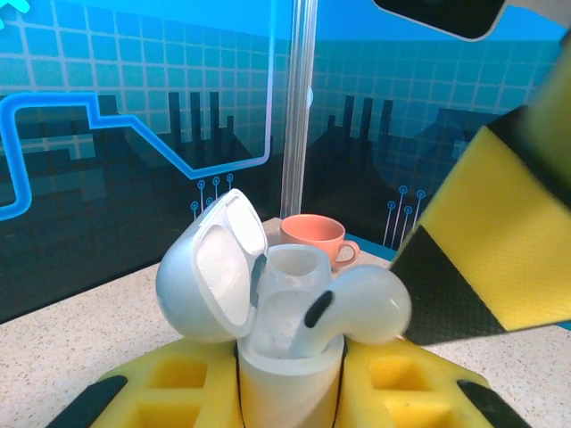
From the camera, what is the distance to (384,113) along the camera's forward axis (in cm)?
69.5

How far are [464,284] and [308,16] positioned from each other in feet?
2.538

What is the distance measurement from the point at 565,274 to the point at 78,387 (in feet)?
1.499

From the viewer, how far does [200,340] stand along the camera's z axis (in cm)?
6.4

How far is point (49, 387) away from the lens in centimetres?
37.7

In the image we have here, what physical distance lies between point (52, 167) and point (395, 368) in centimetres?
53.2

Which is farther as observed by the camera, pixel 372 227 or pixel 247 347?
pixel 372 227

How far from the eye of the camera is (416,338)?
0.075 meters

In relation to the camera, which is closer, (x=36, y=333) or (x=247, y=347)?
(x=247, y=347)

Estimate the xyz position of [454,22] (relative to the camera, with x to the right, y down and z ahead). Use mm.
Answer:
(57, -64, 116)

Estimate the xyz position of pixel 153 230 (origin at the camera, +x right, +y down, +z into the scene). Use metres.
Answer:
(-0.236, 0.030, 0.618)

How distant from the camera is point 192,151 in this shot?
2.093ft

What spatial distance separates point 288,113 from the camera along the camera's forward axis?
2.645 ft

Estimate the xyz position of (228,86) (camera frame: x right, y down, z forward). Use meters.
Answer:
(-0.108, -0.242, 0.661)

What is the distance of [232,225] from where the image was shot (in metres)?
0.088

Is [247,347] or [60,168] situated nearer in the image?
[247,347]

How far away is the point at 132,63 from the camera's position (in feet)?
1.685

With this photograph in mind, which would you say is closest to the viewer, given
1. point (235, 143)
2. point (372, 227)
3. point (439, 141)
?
point (439, 141)

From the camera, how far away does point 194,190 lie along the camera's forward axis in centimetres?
66.7

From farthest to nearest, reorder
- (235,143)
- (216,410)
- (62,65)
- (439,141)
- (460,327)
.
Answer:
1. (235,143)
2. (439,141)
3. (62,65)
4. (460,327)
5. (216,410)

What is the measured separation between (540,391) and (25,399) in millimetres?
581

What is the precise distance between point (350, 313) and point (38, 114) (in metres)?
0.520

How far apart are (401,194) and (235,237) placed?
678 millimetres
